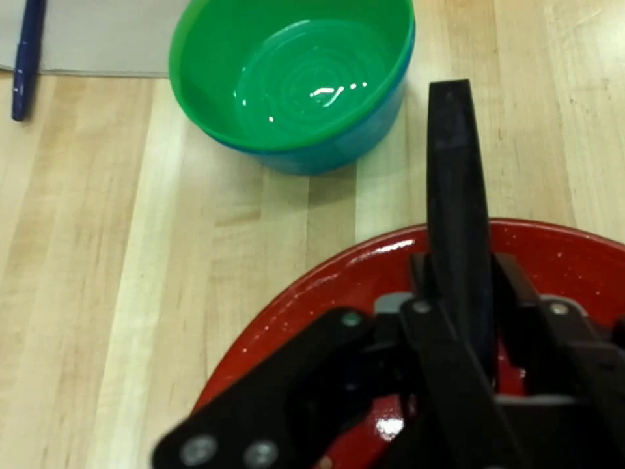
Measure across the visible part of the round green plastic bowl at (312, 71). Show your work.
Actual size ≈ 11.0 cm
Edge pixels: (172, 87), (402, 87)
Size in pixels = 402 - 172 = 230 px
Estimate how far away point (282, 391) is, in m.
0.09
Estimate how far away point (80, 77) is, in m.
0.32
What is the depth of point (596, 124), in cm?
23.8
